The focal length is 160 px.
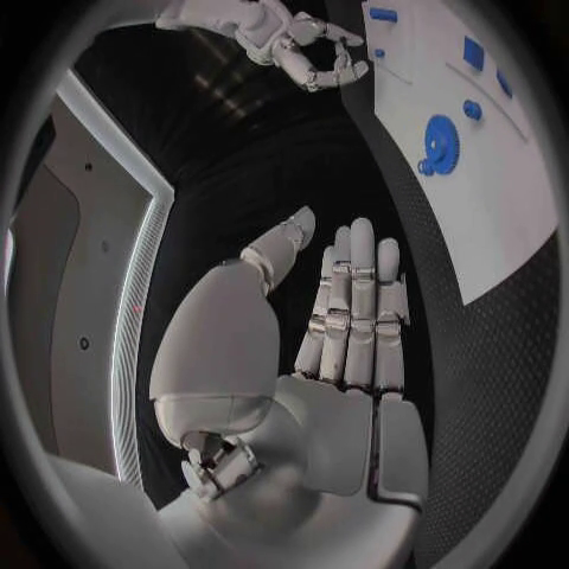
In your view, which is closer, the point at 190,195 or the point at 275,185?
the point at 275,185

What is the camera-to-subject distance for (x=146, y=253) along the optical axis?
1293 millimetres

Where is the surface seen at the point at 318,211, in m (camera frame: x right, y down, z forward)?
(0.145, -0.270, 0.703)

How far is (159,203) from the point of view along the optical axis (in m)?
1.38

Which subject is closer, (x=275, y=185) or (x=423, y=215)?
(x=423, y=215)

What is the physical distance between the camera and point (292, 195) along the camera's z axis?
2.619 feet

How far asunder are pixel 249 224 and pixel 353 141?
0.70 metres

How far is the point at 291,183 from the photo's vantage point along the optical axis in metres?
0.82

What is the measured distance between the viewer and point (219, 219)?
99.5 centimetres

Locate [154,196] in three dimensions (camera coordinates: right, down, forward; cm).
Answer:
(-145.0, -78.6, 133.1)

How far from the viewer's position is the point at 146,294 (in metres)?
1.29

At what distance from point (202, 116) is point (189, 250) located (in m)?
0.86

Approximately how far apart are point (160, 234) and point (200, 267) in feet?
3.26

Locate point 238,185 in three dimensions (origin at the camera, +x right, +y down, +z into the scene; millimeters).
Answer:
(-328, -552, 1012)

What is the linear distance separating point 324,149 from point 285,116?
45.7 cm

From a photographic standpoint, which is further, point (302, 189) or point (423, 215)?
point (302, 189)

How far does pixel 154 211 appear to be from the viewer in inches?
52.87

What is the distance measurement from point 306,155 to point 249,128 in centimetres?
60.0

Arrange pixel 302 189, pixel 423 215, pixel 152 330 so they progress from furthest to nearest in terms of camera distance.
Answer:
pixel 152 330 > pixel 302 189 > pixel 423 215

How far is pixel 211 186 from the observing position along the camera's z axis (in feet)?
3.84

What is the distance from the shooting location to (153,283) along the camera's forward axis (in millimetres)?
1256

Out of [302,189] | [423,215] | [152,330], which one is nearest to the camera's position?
[423,215]

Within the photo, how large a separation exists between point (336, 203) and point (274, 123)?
0.82m
